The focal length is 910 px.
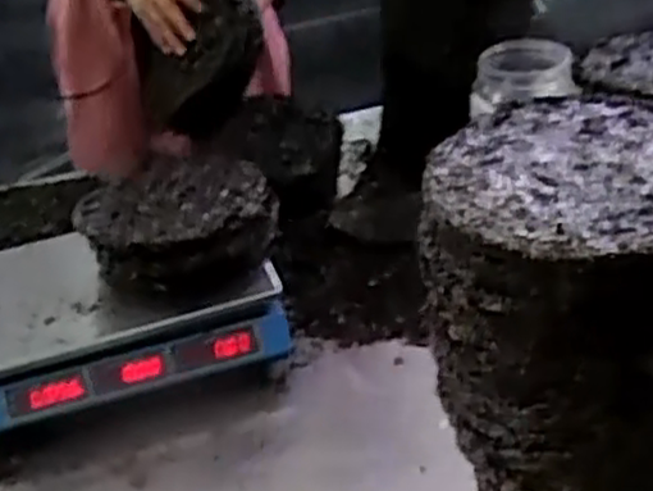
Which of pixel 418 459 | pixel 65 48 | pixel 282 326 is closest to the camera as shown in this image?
pixel 418 459

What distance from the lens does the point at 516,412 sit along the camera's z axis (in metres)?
0.65

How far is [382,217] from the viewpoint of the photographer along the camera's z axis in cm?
116.5

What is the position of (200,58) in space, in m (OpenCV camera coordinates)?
(-0.162, -0.240, 1.177)

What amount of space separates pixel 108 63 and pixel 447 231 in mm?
998

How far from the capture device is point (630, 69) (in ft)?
3.54

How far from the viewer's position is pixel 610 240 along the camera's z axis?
533 millimetres

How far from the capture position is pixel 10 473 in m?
0.91

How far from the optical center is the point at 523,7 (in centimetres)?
130.3

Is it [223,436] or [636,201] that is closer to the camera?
[636,201]

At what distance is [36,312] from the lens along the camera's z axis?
3.203 ft

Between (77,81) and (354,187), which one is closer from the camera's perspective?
(354,187)

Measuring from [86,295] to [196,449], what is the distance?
0.21 metres

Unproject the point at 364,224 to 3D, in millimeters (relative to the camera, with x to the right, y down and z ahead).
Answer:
(48, -26, 1171)

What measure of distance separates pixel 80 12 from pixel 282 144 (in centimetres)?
38.0

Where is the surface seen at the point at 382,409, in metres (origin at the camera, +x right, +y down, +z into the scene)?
(0.060, 0.177, 0.976)

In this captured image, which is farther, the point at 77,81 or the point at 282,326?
the point at 77,81

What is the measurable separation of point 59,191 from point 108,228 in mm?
384

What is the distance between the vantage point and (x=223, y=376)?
971 mm

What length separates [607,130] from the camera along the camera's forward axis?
0.64 metres

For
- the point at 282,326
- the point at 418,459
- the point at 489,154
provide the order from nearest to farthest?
1. the point at 489,154
2. the point at 418,459
3. the point at 282,326

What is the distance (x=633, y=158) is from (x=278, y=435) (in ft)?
1.64

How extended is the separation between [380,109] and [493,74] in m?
0.41
